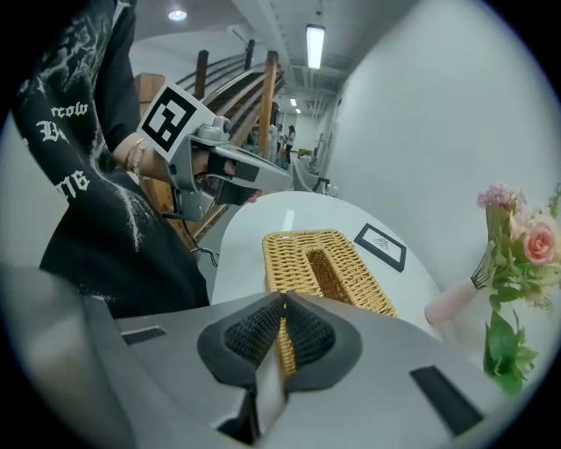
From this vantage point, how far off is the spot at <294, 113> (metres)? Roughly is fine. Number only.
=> 3.6
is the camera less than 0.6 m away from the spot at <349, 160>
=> no
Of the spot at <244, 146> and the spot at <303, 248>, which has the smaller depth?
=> spot at <303, 248>
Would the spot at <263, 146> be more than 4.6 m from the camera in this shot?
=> no
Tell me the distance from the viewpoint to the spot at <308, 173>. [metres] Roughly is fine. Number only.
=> 1.2
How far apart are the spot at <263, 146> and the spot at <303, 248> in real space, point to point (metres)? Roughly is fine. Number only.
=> 2.7
